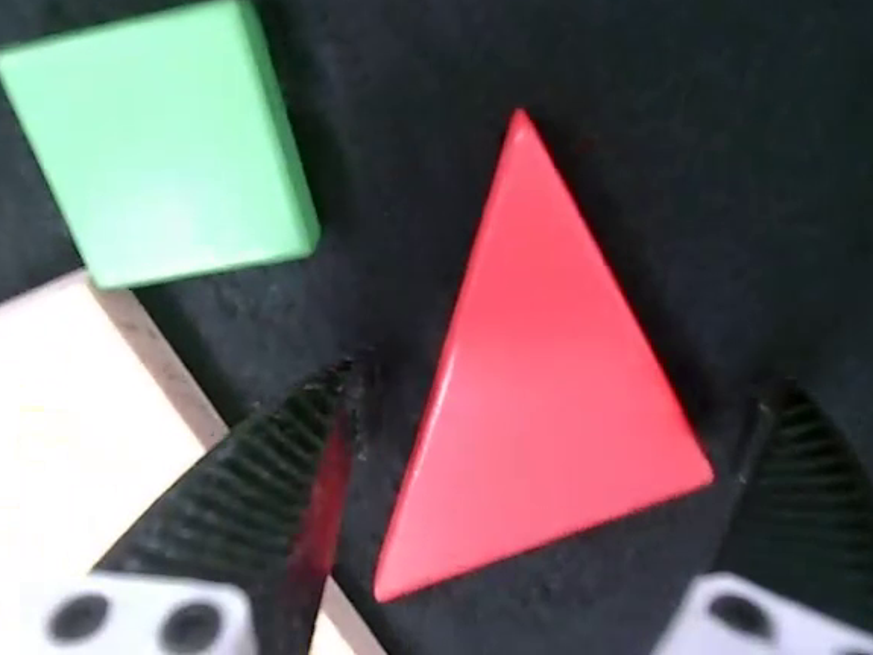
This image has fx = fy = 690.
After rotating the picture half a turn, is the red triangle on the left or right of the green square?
left
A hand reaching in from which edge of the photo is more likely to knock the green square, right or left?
left
